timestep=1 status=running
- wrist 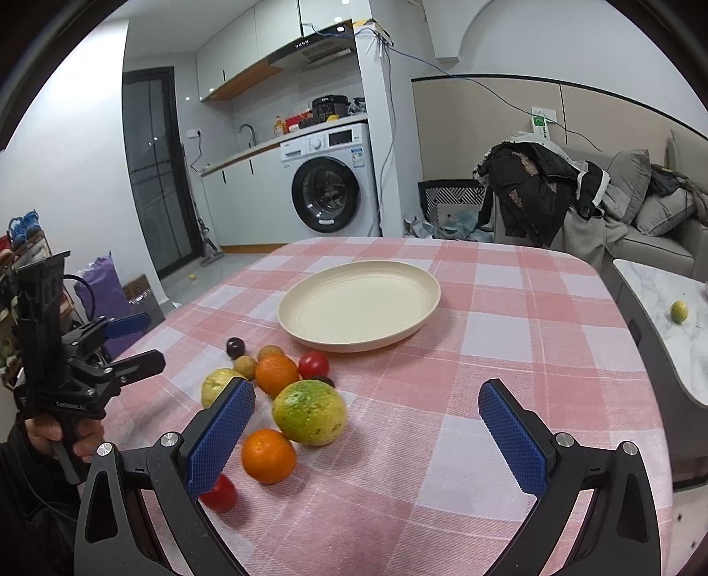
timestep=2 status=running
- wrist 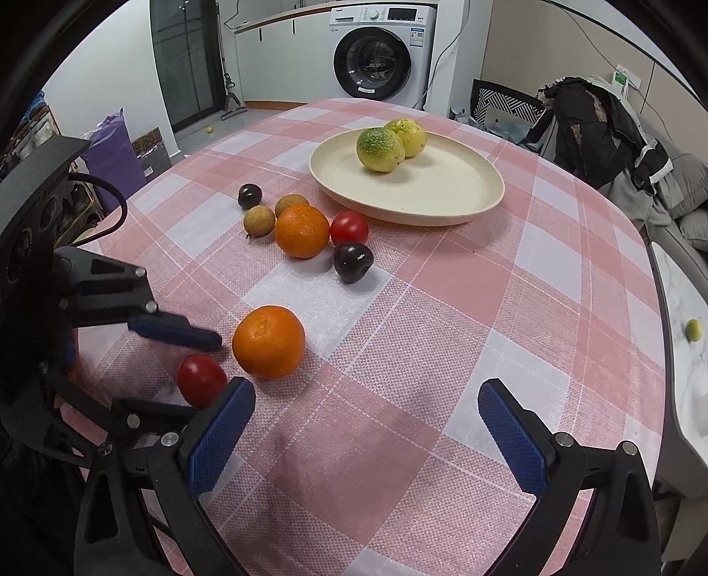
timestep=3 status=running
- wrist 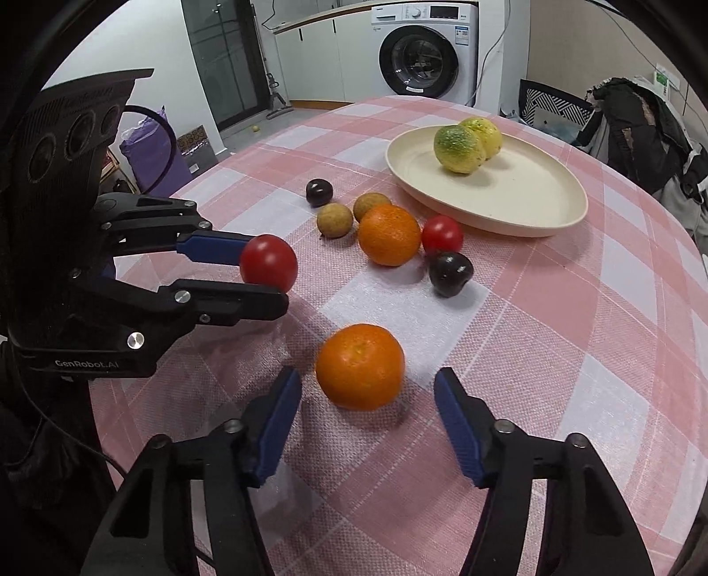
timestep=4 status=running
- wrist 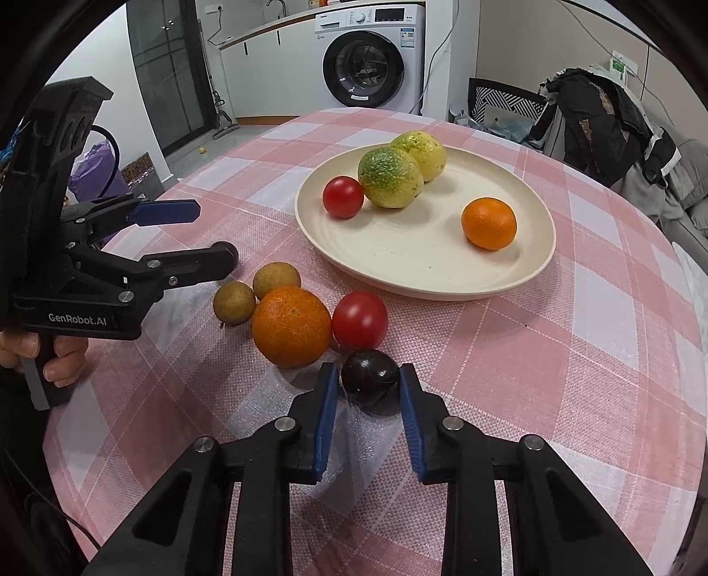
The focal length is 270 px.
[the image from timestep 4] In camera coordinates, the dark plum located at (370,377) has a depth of 117 millimeters.
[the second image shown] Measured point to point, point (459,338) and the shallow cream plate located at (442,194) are 159 millimeters apart.
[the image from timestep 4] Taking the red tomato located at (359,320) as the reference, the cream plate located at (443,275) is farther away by 43 millimeters.
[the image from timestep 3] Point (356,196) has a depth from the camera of 231 millimeters.
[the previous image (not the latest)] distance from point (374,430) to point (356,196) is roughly 193 millimeters
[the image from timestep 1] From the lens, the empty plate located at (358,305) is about 352 millimeters away.
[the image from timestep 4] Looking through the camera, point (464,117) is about 1137 millimeters away.
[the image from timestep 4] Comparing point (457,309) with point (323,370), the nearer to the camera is point (323,370).
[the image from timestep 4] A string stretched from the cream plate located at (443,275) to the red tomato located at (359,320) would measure 73 millimeters.
